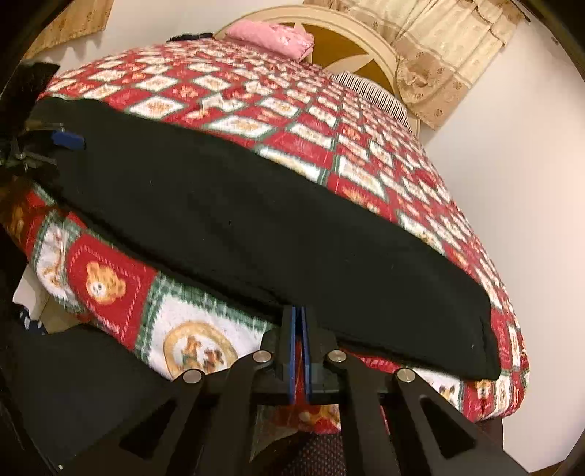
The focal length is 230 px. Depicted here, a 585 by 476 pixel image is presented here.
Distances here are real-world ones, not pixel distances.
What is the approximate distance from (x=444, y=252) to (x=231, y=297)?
0.876 ft

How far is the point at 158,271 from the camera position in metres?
0.131

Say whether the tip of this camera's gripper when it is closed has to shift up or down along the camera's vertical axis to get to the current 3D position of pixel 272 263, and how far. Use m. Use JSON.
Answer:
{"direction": "up", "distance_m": 0.029}

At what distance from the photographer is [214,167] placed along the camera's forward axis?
7.12 inches

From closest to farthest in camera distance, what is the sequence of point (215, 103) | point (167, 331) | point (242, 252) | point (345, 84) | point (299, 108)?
point (167, 331) < point (242, 252) < point (215, 103) < point (299, 108) < point (345, 84)

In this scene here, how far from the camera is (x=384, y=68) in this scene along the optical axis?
3.881 feet

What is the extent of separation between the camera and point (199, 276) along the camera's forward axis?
0.133 m

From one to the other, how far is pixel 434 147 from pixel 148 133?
2078mm

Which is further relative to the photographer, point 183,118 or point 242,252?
point 183,118

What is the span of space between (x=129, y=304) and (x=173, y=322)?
0.114ft

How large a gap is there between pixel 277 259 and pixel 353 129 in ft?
1.767

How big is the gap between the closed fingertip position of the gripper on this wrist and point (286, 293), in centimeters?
1.6

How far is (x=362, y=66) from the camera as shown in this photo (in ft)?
4.009

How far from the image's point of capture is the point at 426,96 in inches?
48.43

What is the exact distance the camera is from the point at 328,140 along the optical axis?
15.01 inches

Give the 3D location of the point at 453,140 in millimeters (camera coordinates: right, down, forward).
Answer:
(1375, -974, 1412)

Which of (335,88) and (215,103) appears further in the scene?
(335,88)

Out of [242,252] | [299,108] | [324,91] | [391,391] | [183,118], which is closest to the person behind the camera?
[391,391]

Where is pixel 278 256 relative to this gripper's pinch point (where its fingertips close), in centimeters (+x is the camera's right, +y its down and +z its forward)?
(-1.2, -3.4, 2.4)

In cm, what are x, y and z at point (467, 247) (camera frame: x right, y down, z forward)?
(36.2, -1.2, 37.2)

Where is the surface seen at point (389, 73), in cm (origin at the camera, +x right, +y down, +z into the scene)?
(72.9, -137.4, 120.5)

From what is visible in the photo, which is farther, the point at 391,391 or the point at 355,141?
the point at 355,141

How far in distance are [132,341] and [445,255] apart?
330 millimetres

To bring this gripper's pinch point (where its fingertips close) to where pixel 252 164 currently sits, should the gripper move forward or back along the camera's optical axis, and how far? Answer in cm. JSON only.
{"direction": "forward", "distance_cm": 6.9}

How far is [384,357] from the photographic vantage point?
0.139m

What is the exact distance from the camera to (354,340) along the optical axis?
0.133 meters

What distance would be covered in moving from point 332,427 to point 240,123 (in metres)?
0.375
